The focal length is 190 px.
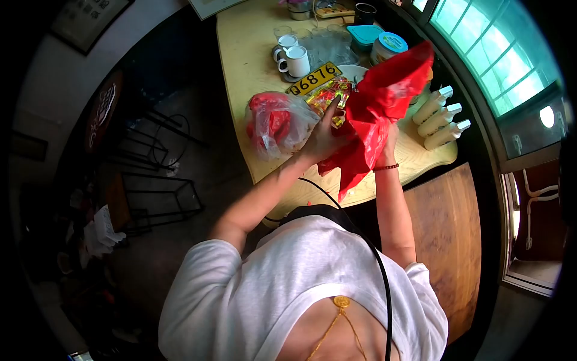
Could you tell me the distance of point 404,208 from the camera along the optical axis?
12.85 inches

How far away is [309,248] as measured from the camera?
24.9 cm

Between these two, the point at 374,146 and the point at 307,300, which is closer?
the point at 307,300

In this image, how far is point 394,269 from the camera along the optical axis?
0.713 feet

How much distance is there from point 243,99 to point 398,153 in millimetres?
642

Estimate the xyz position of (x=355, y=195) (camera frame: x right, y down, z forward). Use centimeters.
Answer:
(22.0, 5.7, 59.5)

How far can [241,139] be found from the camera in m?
0.691

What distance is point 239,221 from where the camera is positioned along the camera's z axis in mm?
333

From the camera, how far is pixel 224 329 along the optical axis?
0.127 meters

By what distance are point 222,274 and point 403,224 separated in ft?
1.114

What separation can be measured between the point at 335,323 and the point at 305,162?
0.853ft

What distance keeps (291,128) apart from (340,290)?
49.2cm

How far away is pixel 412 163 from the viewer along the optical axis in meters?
0.573

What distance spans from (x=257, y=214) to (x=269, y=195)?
4.4 cm

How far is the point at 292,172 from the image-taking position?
340 mm

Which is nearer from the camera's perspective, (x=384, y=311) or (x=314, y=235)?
(x=384, y=311)

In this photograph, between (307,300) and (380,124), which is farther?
(380,124)

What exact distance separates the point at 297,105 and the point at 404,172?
436mm

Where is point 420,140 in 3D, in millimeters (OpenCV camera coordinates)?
(503, -148, 576)

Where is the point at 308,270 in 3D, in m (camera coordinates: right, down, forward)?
(0.024, 0.118, 0.218)

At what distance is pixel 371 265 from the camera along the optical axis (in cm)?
22.6
